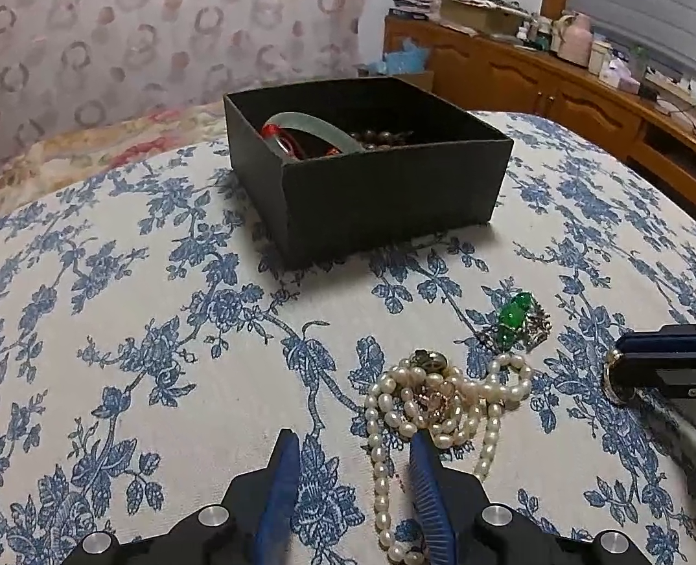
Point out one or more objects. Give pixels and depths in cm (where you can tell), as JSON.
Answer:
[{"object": "pale green bangle", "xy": [315, 128]}, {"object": "flowered cloth", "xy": [98, 354], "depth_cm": 14.8}, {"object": "pearl necklace", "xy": [441, 400]}, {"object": "green-stone pendant", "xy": [516, 322], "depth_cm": 16.9}, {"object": "black box", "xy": [367, 173], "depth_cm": 16.9}]

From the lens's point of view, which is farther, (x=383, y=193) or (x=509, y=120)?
(x=509, y=120)

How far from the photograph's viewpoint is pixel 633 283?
203mm

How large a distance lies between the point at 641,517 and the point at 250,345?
173 millimetres

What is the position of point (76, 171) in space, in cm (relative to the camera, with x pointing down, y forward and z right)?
(-34.0, 89.5, -74.7)

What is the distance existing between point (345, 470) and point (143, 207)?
0.210 m

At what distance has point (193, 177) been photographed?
26.4cm

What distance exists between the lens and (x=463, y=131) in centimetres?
22.7

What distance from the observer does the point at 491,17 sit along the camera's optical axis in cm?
137.4

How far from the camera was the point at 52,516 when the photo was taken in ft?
0.310

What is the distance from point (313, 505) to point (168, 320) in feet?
0.339

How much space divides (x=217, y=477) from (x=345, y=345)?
0.235 ft

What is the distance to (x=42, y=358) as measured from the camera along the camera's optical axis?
0.145 m

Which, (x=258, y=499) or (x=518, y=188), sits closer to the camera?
(x=258, y=499)

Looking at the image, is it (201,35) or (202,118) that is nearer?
(202,118)

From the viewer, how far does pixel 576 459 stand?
0.398ft

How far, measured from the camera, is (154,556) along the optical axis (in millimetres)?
60

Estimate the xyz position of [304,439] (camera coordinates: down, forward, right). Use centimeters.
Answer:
(5.3, 12.7, -1.5)
